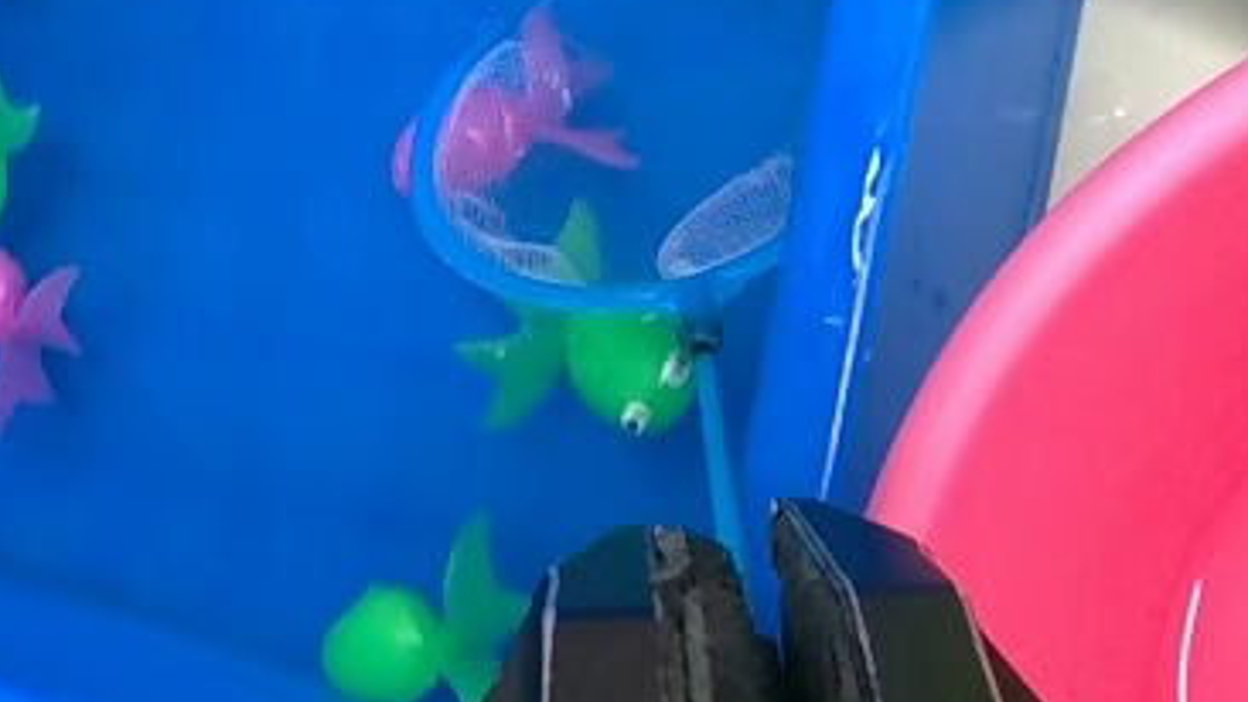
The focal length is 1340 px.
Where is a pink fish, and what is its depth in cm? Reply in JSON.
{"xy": [5, 318], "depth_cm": 26.0}
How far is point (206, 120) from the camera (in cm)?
24.6
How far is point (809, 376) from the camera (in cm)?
11.6
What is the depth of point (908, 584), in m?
0.076
